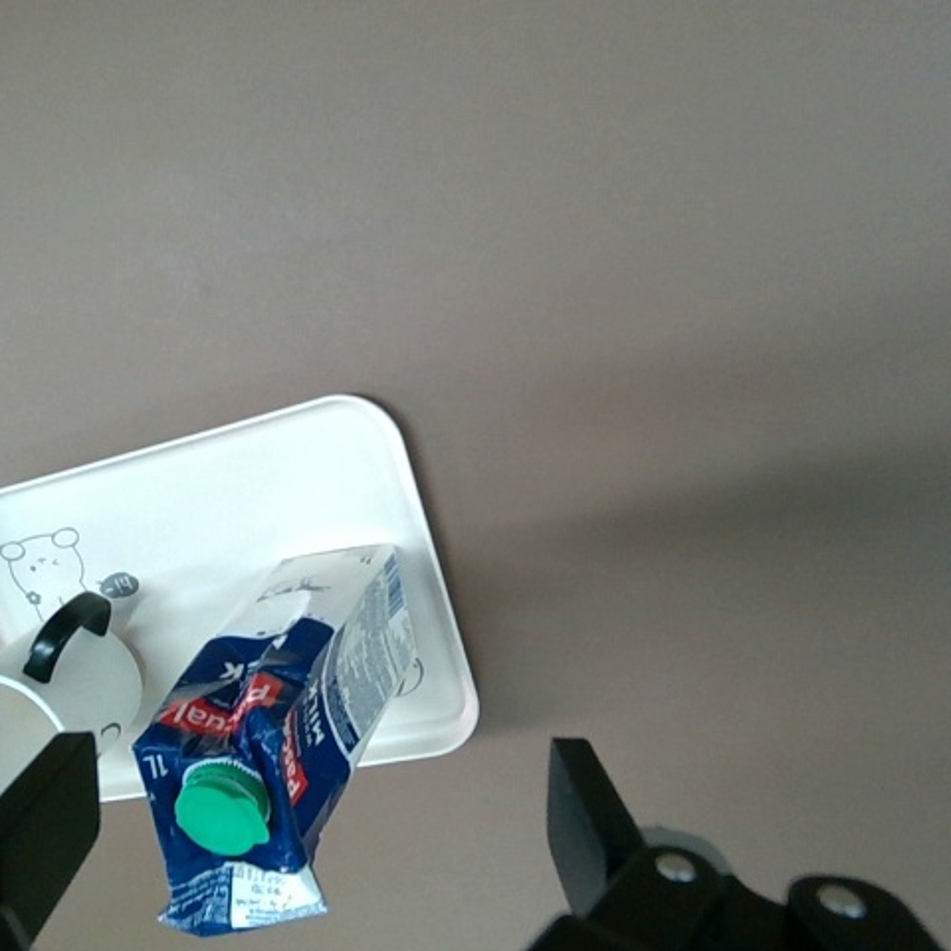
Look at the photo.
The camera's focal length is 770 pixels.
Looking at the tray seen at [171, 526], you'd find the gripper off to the right in this shot.
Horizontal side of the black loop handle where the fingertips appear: right
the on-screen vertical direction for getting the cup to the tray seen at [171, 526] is up
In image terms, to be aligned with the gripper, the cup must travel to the right.
